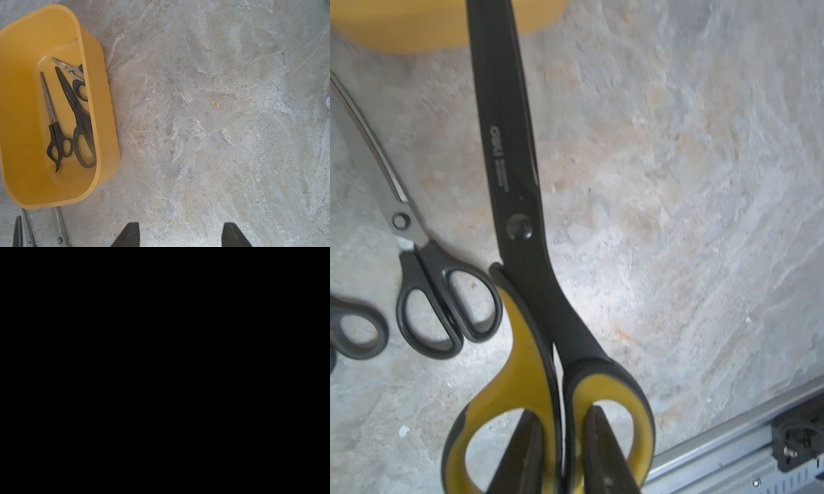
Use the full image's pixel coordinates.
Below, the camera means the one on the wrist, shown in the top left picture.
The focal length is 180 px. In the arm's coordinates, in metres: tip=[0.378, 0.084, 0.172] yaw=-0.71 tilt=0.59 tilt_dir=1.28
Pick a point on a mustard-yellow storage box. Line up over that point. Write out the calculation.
Mustard-yellow storage box: at (15, 98)
Spot straight below the gripper: (211, 175)
Offset right in the picture ≈ -0.308 m
Offset up in the picture ≈ 0.107 m
Picture right, in the arm's axes = (cos(yaw), sin(yaw)) = (cos(-0.71), sin(-0.71)) = (0.758, -0.652)
Picture up, in the arm's axes = (-sin(yaw), cos(yaw)) = (0.652, 0.758)
Move = offset right × picture right + offset up × picture up = -0.308 × (0.758, -0.652) + 0.107 × (0.652, 0.758) = (-0.164, 0.282) m
Target = tip + move = (0.378, 0.084) + (-0.164, 0.282) = (0.214, 0.366) m
Distance to move = √((-0.164)² + 0.282²) = 0.326 m
Lined up to begin with (within 0.02 m)? 0.326 ≥ 0.02, so no
